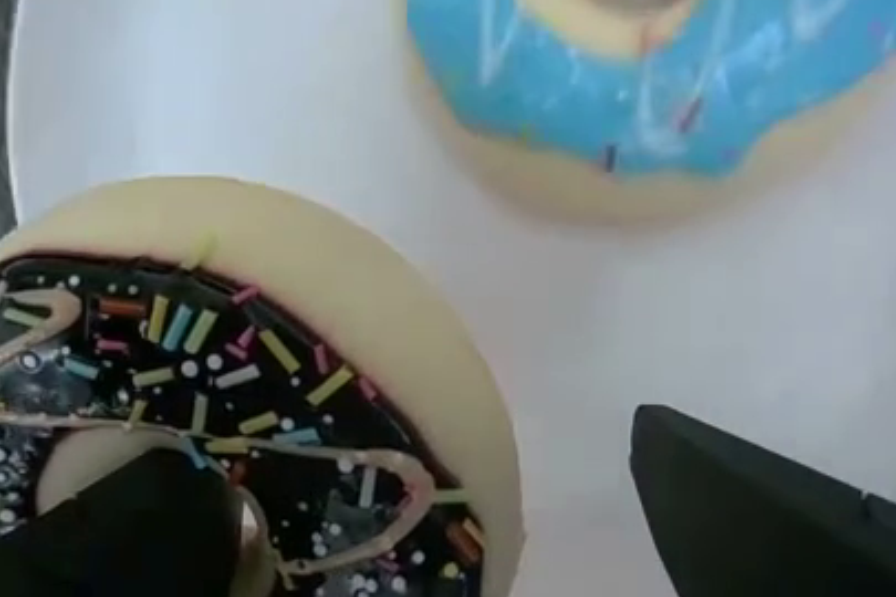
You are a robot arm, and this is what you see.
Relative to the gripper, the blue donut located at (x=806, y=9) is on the right.
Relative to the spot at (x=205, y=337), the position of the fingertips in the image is lower.
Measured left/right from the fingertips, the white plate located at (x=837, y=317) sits 0.069 m right.
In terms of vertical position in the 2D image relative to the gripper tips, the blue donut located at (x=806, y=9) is further up.
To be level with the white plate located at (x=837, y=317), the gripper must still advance 0.020 m.
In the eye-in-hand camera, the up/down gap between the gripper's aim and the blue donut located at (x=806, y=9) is 0.060 m up.
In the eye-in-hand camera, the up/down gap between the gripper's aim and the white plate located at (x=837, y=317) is 0.011 m up.
